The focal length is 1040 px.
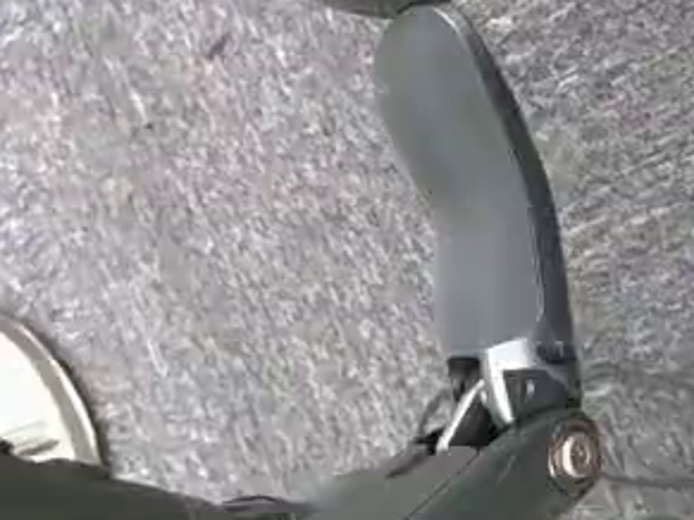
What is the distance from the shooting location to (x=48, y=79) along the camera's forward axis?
1.08 meters

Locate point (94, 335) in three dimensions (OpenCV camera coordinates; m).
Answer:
(-0.258, 0.079, 1.132)

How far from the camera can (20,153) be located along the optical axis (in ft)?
3.75

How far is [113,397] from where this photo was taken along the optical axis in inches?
44.60

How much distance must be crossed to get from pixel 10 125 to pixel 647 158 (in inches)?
28.22

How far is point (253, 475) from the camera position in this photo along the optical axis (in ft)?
3.35

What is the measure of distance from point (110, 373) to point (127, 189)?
8.17 inches

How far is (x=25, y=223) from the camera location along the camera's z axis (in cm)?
116.4

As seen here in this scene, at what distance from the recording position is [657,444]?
722 mm

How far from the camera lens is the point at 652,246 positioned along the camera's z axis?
0.69 m

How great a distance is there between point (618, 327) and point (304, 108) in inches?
12.77

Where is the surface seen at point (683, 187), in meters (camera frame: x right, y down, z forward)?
(0.226, -0.049, 0.671)

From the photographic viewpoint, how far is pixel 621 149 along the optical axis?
696 mm

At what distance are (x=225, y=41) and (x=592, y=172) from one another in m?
0.36

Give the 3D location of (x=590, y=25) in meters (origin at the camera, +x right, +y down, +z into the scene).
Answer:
(0.167, -0.161, 0.692)

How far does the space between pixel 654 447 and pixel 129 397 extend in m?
0.59

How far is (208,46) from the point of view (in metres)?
0.93
